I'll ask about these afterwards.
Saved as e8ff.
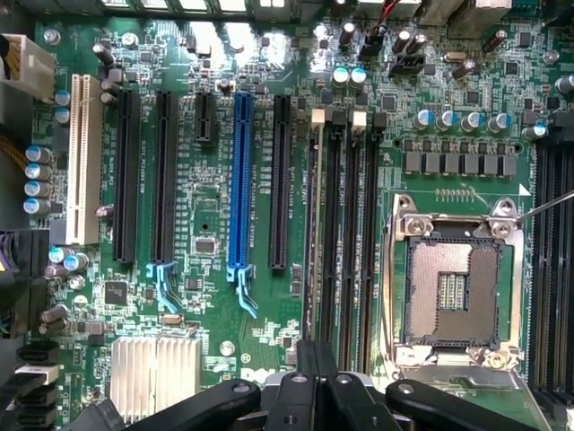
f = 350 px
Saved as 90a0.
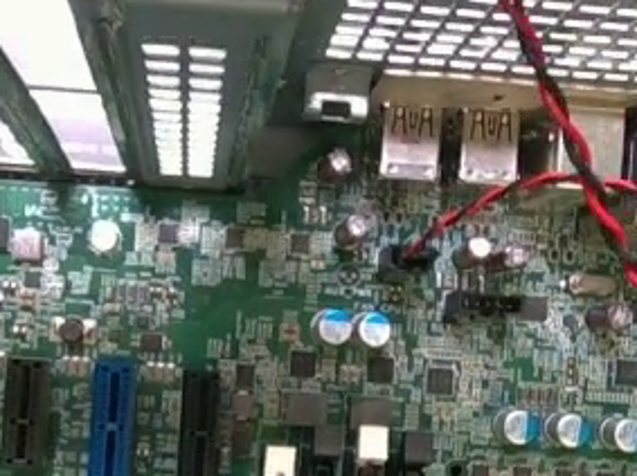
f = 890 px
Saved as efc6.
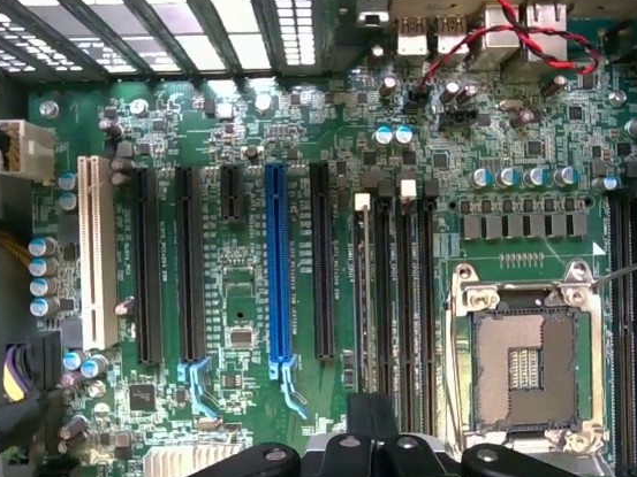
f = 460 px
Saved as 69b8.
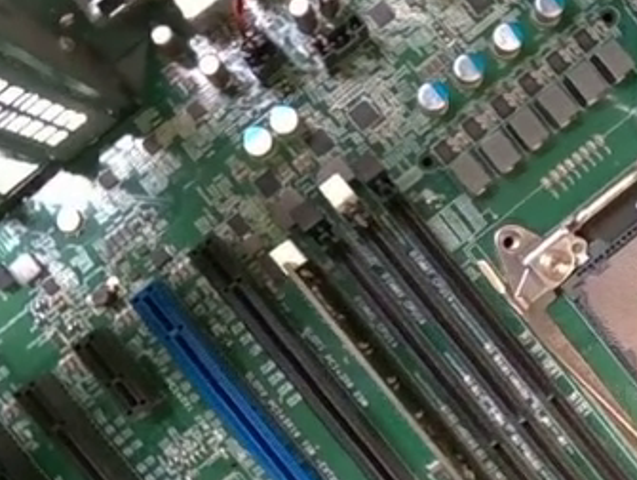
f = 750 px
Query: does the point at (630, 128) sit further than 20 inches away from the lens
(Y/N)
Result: N.
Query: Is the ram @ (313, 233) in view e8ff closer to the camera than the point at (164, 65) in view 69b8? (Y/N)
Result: Y.
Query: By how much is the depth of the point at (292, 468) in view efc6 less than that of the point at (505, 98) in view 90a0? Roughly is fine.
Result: 4 inches.
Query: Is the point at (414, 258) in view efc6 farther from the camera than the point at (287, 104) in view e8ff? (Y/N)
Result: Y.
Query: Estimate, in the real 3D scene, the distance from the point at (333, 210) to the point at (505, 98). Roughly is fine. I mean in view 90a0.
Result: 2 inches.
